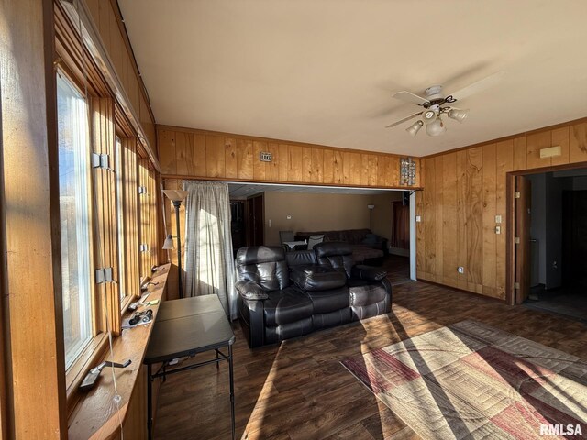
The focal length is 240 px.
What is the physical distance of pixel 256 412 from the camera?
1845 millimetres

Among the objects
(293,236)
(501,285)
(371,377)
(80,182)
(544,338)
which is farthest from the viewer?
(293,236)

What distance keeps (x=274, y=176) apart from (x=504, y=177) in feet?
12.2

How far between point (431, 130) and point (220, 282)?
3.21m

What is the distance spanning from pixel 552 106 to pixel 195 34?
373 cm

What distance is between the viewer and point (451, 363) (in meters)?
2.35

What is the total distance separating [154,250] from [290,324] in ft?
6.28

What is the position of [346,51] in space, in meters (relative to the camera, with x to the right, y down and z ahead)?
(0.38, -1.22, 1.75)

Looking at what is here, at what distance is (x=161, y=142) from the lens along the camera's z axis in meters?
3.19

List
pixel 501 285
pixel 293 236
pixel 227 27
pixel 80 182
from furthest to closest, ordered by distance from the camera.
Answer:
pixel 293 236
pixel 501 285
pixel 227 27
pixel 80 182

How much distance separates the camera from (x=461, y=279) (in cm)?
446

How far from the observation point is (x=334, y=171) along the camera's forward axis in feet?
14.0

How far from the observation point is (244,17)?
4.73 feet

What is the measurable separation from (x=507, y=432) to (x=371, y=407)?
88 cm

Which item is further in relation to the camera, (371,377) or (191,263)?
(191,263)

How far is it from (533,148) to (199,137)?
16.0 ft

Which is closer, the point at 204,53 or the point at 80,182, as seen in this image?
the point at 80,182

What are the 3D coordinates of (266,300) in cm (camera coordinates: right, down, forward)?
(-33, 97, 290)

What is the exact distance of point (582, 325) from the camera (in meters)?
3.09

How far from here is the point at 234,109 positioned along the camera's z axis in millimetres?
2691

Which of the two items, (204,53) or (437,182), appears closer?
(204,53)

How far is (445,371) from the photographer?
223 centimetres

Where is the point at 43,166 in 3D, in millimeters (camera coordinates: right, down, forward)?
(-663, -142, 639)
